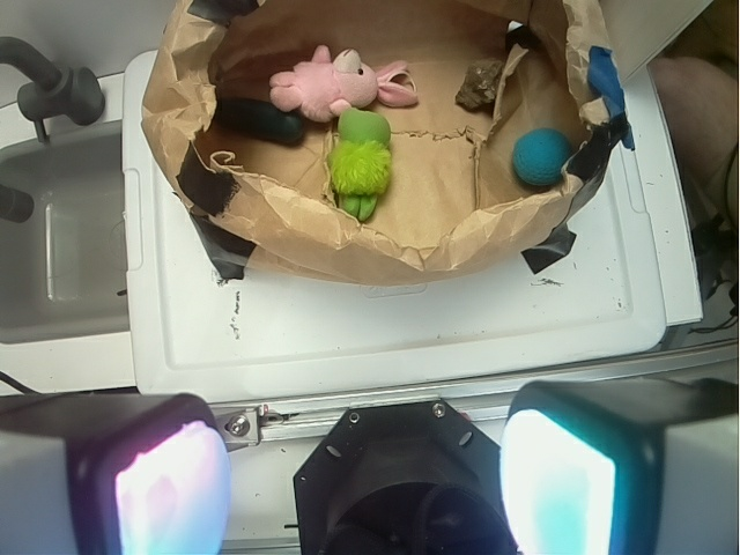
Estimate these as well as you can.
**Tell me the distance from the viewpoint to the green animal. (in inches)**
10.3 inches

**Is the camera closer to the spot at pixel (591, 112) than to the spot at pixel (486, 42)? Answer yes or no.**
yes

